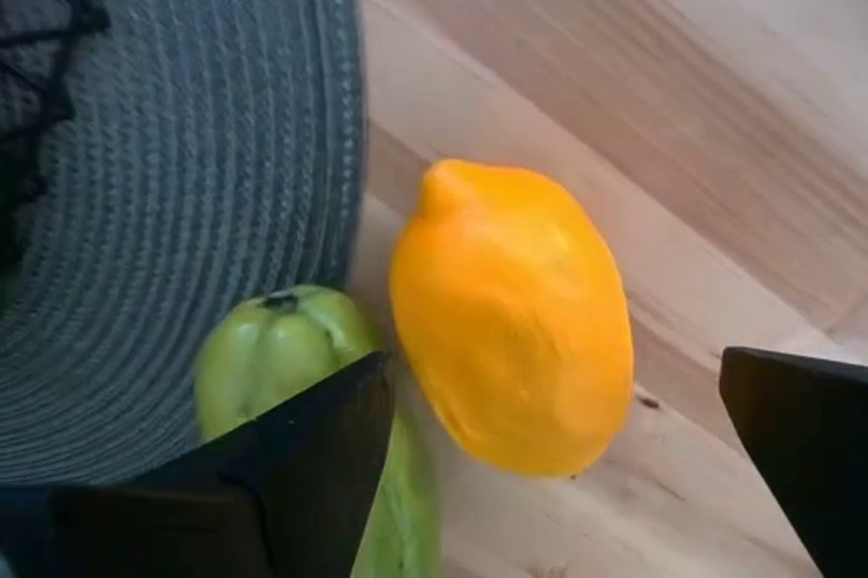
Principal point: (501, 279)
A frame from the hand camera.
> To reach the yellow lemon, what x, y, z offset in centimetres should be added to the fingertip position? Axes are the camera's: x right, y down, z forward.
(-1.0, -1.1, -0.2)
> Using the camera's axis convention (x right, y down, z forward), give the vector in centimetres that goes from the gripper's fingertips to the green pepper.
(-5.9, -0.3, 0.3)
